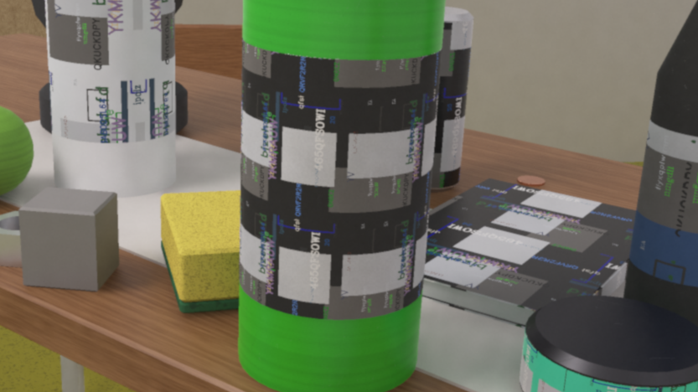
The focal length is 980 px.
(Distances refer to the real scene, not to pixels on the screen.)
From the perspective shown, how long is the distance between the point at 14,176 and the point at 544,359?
1.301 ft

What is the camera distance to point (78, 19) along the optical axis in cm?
64.7

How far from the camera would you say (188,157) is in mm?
789

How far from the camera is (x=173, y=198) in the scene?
584 mm

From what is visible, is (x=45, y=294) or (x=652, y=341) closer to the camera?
(x=652, y=341)

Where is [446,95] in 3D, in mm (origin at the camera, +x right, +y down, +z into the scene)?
(71, -73, 710)

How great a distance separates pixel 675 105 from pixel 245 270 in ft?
0.72

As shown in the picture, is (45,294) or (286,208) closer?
(286,208)

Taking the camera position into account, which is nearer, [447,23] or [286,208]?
[286,208]

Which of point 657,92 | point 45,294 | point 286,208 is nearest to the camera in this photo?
point 286,208

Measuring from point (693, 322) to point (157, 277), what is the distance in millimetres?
294

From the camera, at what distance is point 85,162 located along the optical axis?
0.68 m

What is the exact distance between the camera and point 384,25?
38.9 cm

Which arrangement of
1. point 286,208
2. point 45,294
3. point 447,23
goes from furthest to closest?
point 447,23 > point 45,294 > point 286,208

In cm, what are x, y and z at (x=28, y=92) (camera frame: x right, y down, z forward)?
(-32.2, -10.4, 98.1)

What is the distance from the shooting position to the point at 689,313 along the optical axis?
0.49 m

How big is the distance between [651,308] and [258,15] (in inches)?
9.13

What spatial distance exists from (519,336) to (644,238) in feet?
0.27

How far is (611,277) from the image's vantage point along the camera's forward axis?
1.845ft

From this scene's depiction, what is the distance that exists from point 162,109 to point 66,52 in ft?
0.25

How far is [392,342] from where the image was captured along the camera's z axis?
44.3cm

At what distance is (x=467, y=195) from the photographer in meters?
0.69

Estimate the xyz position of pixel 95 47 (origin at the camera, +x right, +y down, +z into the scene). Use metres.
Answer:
(-0.169, -0.099, 0.651)
